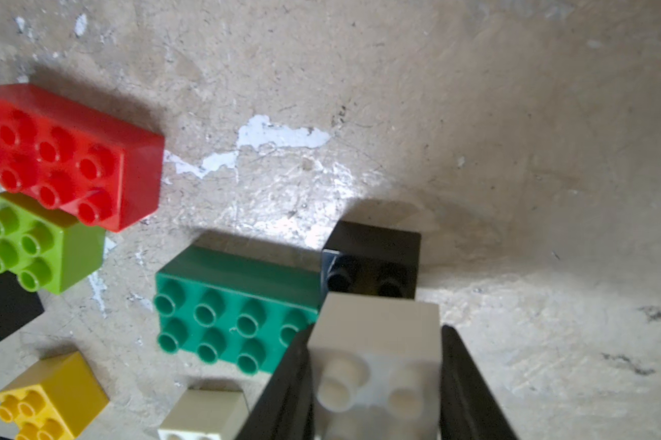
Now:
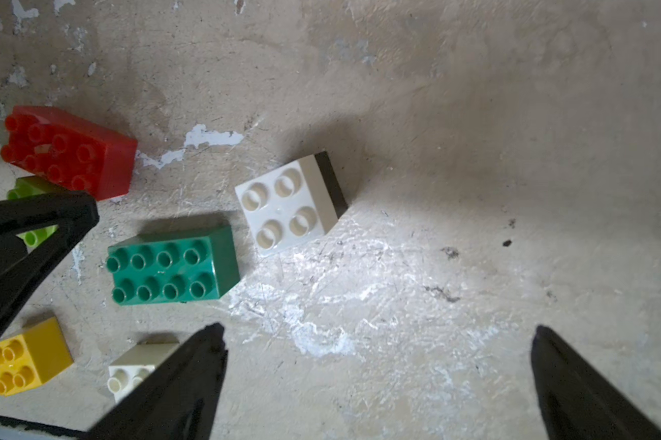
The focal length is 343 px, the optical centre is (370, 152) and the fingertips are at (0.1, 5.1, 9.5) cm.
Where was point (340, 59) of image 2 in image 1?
[506, 10]
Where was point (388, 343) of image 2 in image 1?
[537, 415]
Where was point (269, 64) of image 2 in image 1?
[376, 20]
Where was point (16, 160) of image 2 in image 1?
out of view
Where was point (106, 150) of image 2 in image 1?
[120, 161]
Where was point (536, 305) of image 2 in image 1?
out of view
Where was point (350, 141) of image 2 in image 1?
[509, 148]
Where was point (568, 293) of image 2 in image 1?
out of view
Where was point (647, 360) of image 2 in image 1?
out of view
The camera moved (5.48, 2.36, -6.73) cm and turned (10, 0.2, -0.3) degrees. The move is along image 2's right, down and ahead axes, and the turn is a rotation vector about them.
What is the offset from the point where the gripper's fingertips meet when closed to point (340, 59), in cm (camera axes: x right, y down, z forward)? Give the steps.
Same point in image 1: (506, 10)
Lens distortion: small
Corrected for the turn = (506, 10) rotated by (-10, -0.2, 0.3) degrees = (498, 77)
Shift in x = 498 − 340 = 158 px
Pixels from centre = 498 − 370 = 128 px
Depth = (focal length × move right − pixels from centre × move ahead) / shift = (343 × 5.48 − 128 × (-6.73)) / 158 = (1879.64 − (-861.44)) / 158 = 2741.08 / 158 = 17.3 cm
Right of the camera ≈ -1.5 cm
Down from the camera ≈ -4.4 cm
From the fingertips = (right, down, depth) − fingertips = (-1.5, -4.4, 17.3) − (0.1, 5.1, 9.5) = (-1.6, -9.5, 7.8) cm
Between the fingers? no
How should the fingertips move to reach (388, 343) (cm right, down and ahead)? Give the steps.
Same point in image 1: (537, 415)
Lens distortion: small
Corrected for the turn = (537, 415) rotated by (-10, -0.2, 0.3) degrees = (563, 526)
Shift in y = 526 − 343 = 183 px
Pixels from centre = 526 − 152 = 374 px
Depth = (focal length × move down − pixels from centre × move ahead) / shift = (343 × 2.36 − 374 × (-6.73)) / 183 = (809.48 − (-2517.02)) / 183 = 3326.5 / 183 = 18.2 cm
Right of the camera ≈ 1.0 cm
Down from the camera ≈ 9.4 cm
From the fingertips = (right, down, depth) − fingertips = (1.0, 9.4, 18.2) − (0.1, 5.1, 9.5) = (0.9, 4.3, 8.7) cm
Between the fingers? no
